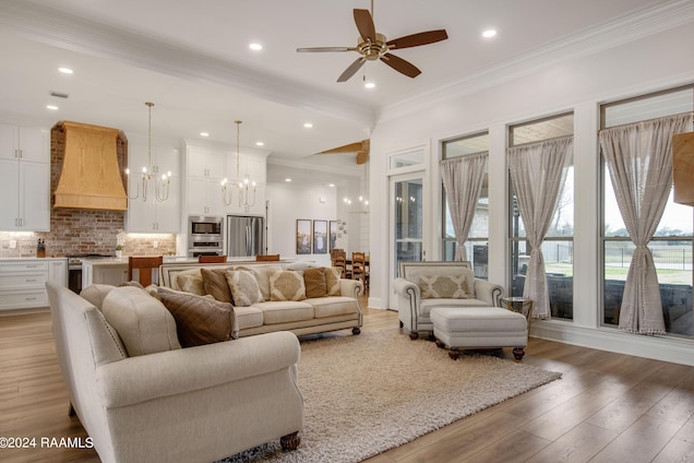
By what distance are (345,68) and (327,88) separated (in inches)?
30.5

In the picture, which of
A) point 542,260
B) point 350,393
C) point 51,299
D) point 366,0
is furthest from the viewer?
point 542,260

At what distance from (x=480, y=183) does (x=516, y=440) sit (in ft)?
12.3

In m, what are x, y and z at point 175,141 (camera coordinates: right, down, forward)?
(-3.36, -1.76, 7.89)

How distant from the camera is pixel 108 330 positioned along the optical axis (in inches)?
68.2

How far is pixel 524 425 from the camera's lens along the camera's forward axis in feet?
8.22

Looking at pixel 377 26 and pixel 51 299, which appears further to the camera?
pixel 377 26

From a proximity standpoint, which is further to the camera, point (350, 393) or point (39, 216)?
point (39, 216)

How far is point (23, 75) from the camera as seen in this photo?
4878mm

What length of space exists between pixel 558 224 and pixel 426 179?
2003mm

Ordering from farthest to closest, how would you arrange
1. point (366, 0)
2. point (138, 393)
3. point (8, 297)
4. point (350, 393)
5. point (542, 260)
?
point (8, 297) > point (542, 260) > point (366, 0) > point (350, 393) > point (138, 393)

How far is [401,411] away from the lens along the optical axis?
2673mm

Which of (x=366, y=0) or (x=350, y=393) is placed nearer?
(x=350, y=393)

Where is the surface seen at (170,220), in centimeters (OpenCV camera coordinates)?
(-343, -22, 785)

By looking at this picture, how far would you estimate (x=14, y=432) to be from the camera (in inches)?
94.3

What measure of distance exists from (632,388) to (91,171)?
7.91m

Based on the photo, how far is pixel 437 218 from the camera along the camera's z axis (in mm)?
5984

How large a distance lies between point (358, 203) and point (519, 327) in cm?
870

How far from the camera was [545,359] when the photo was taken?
12.8 ft

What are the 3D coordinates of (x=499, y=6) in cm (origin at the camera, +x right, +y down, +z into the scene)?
(143, -212, 380)

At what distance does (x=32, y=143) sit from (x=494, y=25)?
282 inches

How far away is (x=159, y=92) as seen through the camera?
5.33 m

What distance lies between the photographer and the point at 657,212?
391 centimetres
